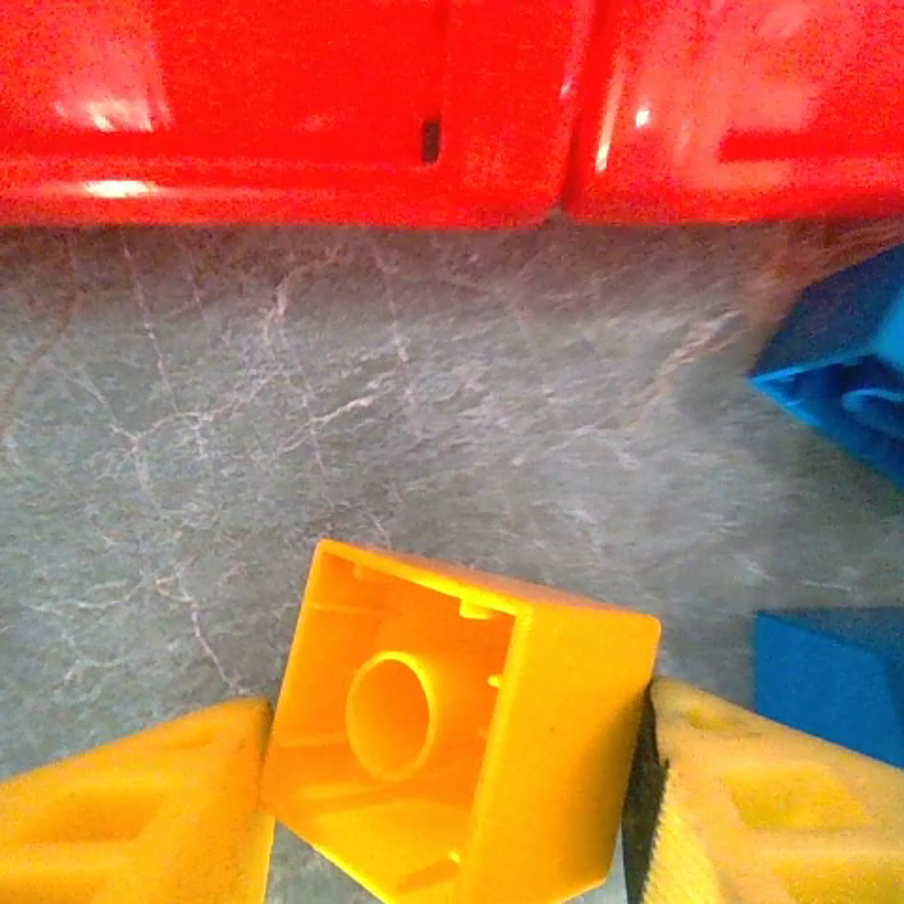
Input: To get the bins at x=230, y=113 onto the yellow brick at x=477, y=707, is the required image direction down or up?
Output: down
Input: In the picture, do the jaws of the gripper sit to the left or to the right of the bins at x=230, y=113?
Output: right
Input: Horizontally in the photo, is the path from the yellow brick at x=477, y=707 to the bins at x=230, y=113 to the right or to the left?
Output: left
